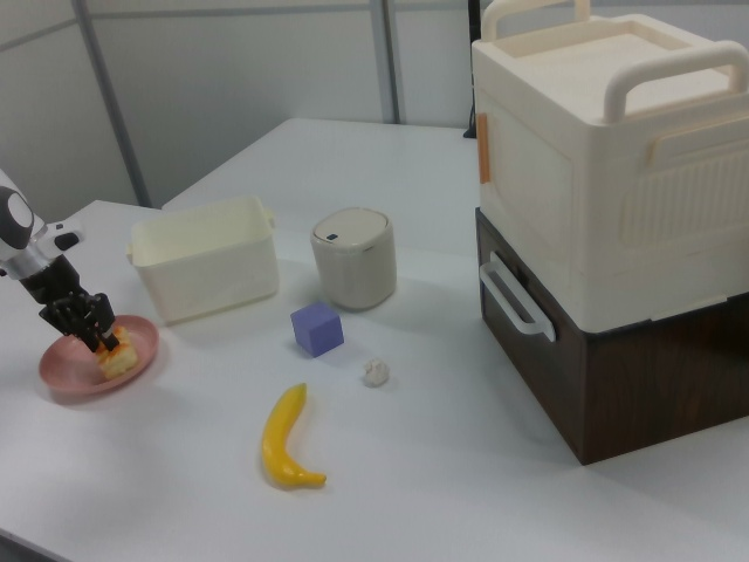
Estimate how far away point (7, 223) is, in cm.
94.3
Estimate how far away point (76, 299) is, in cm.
110.7
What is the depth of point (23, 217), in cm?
98.1
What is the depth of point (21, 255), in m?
1.04
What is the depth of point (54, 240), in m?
1.06
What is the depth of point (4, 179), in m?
1.02
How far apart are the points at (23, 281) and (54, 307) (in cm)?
7.1
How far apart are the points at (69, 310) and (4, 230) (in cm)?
21.3
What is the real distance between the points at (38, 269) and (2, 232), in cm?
14.4
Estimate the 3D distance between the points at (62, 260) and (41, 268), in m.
0.03
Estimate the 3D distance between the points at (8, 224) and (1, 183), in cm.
10.3
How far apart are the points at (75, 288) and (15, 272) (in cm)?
8.8
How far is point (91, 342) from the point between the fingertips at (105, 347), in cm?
2.5
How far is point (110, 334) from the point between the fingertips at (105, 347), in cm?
4.1
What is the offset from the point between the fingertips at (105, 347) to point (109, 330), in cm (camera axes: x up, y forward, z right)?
2.9, -3.0, 1.7
